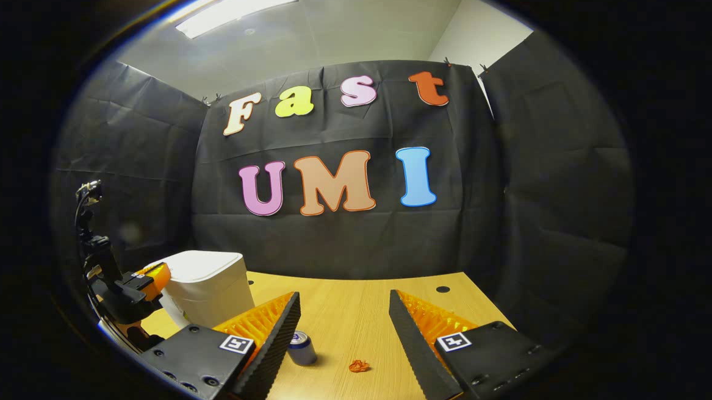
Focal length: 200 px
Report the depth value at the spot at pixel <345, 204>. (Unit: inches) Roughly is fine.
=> 34 in
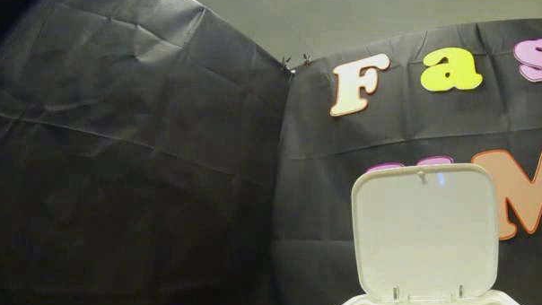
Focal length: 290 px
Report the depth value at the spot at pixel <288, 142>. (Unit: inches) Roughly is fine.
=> 47 in
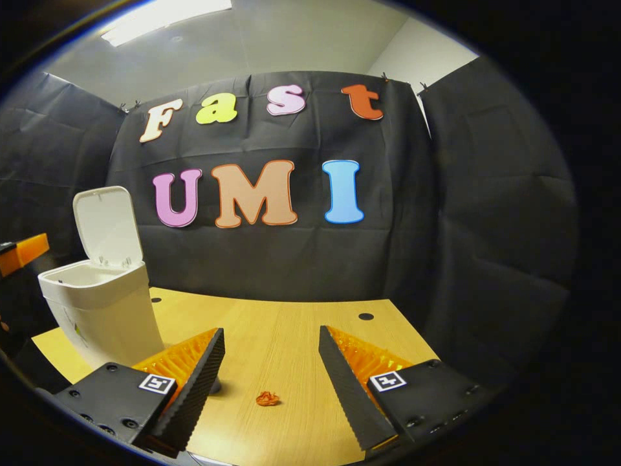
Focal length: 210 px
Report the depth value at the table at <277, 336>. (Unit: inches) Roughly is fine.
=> 20 in
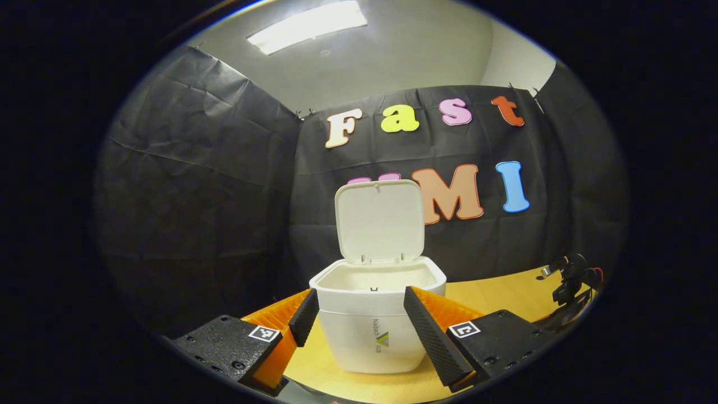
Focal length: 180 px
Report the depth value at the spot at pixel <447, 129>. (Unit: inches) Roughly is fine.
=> 31 in
